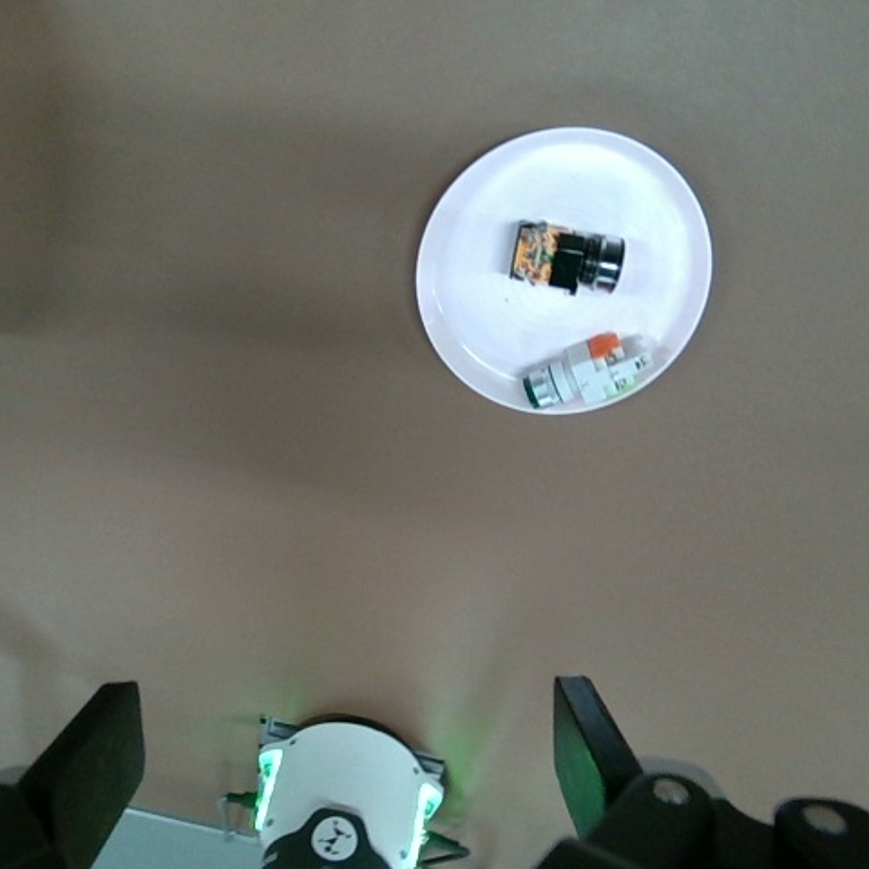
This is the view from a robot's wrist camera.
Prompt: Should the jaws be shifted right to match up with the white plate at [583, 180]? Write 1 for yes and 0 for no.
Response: 1

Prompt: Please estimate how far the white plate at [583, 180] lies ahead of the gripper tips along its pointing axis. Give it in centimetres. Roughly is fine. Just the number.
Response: 29

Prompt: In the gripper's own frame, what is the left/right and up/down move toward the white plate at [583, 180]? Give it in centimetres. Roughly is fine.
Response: right 13, then up 19

